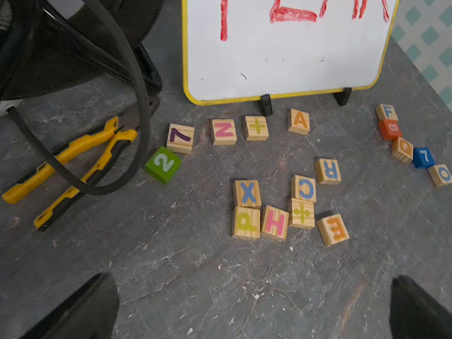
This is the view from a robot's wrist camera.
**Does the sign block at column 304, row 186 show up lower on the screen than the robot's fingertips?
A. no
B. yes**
A

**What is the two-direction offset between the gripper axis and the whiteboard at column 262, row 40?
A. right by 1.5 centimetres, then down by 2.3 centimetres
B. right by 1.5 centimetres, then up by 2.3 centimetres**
B

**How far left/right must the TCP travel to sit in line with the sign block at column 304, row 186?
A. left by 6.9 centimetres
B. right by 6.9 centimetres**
B

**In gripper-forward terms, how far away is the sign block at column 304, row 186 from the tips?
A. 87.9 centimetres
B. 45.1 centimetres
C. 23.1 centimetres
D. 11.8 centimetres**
C

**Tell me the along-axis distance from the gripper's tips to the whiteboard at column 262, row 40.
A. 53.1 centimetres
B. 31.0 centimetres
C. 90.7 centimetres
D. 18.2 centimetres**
B

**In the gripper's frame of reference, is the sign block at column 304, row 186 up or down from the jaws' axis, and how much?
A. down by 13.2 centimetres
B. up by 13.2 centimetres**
A

